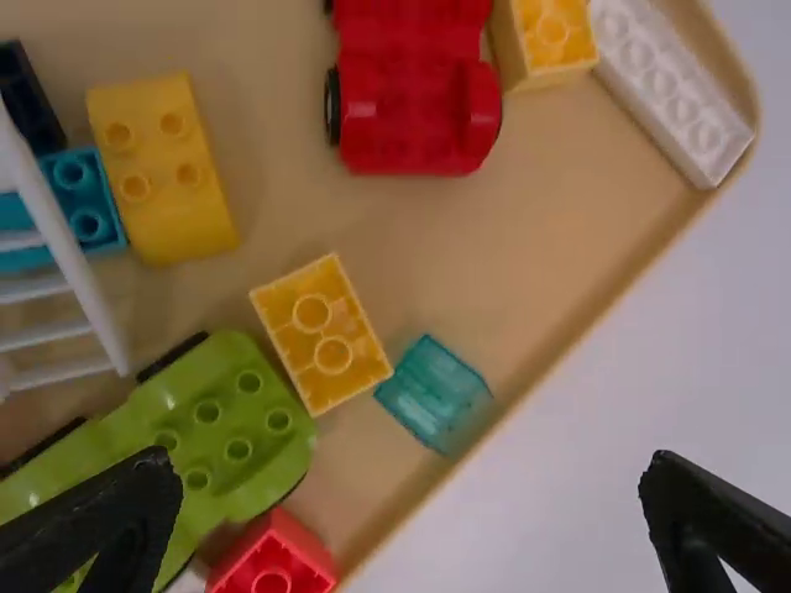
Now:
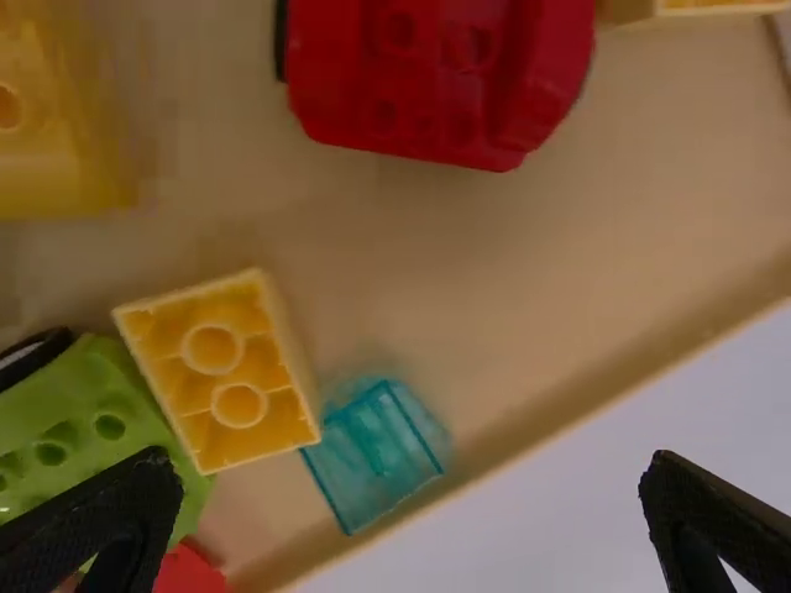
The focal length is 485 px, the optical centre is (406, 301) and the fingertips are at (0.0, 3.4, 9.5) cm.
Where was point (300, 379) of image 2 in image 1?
[373, 328]
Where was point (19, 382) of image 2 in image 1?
[184, 358]
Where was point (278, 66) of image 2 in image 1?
[333, 134]
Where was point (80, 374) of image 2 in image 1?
[225, 346]
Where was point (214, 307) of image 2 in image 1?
[310, 281]
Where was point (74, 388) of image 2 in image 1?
[221, 356]
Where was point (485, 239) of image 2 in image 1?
[469, 230]
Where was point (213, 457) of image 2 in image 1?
[320, 399]
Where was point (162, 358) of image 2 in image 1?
[281, 325]
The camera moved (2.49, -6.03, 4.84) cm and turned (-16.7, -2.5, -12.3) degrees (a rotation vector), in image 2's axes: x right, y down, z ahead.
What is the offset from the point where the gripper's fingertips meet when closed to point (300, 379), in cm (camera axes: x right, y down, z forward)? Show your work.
Same point in image 1: (373, 328)
Lens distortion: small
Corrected for the turn = (373, 328) rotated by (16.7, 2.5, 12.3) degrees = (404, 180)
Parallax in y = 180 - 379 = -199 px
Pixels from centre = 180 - 301 = -121 px
Depth = (focal length × move down - pixels from centre × move ahead) / parallax = (485 × (-6.03) - (-121) × 4.84) / (-199) = (-2924.55 - (-585.64)) / (-199) = -2338.91 / (-199) = 11.8 cm
Right of the camera = (x - centre x) × depth / focal length = (300 - 406) × 11.8 / 485 = -2.6 cm
Down from the camera = (y - centre y) × depth / focal length = (379 - 301) × 11.8 / 485 = 1.9 cm
From the fingertips = (right, down, depth) - fingertips = (-2.6, 1.9, 11.8) - (0.0, 3.4, 9.5) = (-2.6, -1.5, 2.3) cm
Would the fingertips close on that exact spot? no
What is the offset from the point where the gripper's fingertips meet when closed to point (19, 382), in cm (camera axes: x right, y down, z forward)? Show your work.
Same point in image 1: (184, 358)
Lens distortion: small
Corrected for the turn = (184, 358) rotated by (16.7, 2.5, 12.3) degrees = (213, 170)
Parallax in y = 170 - 382 = -212 px
Pixels from centre = 170 - 301 = -131 px
Depth = (focal length × move down - pixels from centre × move ahead) / parallax = (485 × (-6.03) - (-131) × 4.84) / (-212) = (-2924.55 - (-634.04)) / (-212) = -2290.51 / (-212) = 10.8 cm
Right of the camera ≈ -8.8 cm
Down from the camera ≈ 1.8 cm
From the fingertips = (right, down, depth) - fingertips = (-8.8, 1.8, 10.8) - (0.0, 3.4, 9.5) = (-8.8, -1.6, 1.3) cm
Would the fingertips close on that exact spot? no
